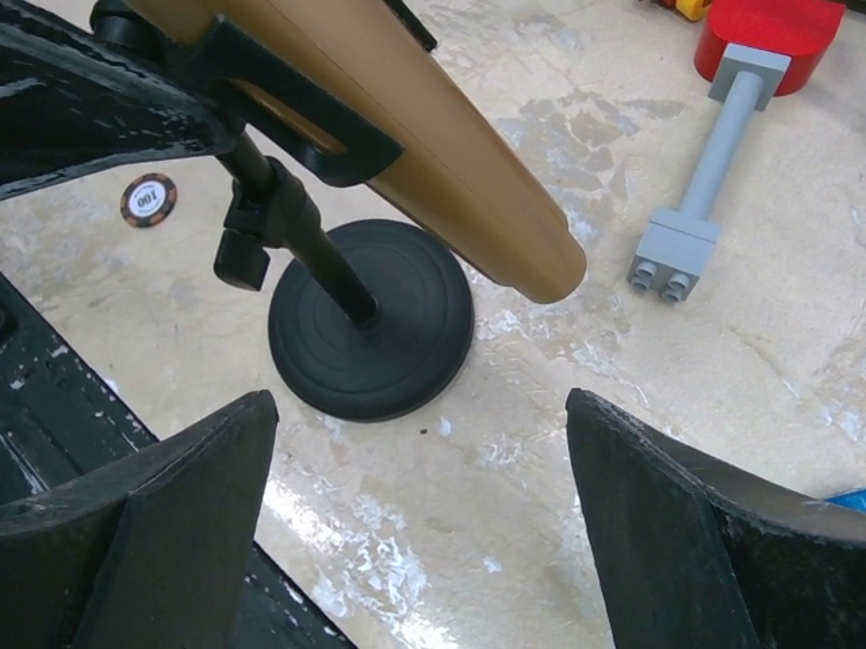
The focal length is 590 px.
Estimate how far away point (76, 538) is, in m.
0.065
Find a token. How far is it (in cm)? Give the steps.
Pixel: (150, 195)
Opposite edges: (127, 222), (169, 180)
Size in pixels = sqrt((169 - 127)^2 + (222 - 180)^2) = 59 px
True size: about 3.9 cm
Distance from the camera = focal length * true size / size in pixels = 590 * 3.9 / 59 = 39.0 cm
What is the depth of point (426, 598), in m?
0.279
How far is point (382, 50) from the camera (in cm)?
13.3
